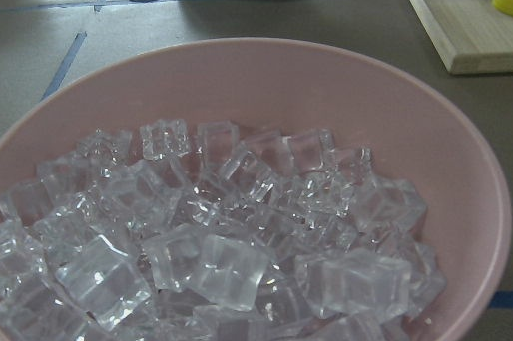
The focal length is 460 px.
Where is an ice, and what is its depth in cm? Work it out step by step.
Pixel: (229, 273)
Opposite edges: (199, 261), (259, 283)
Apparent span = √((259 − 199)² + (283 − 261)²) = 64 px
Physical span ≈ 2.6 cm
Depth = focal length × physical span ÷ apparent span = 460 × 2.6 ÷ 64 = 18.7 cm
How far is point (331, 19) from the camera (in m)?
0.46
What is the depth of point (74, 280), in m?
0.17
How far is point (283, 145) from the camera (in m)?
0.25
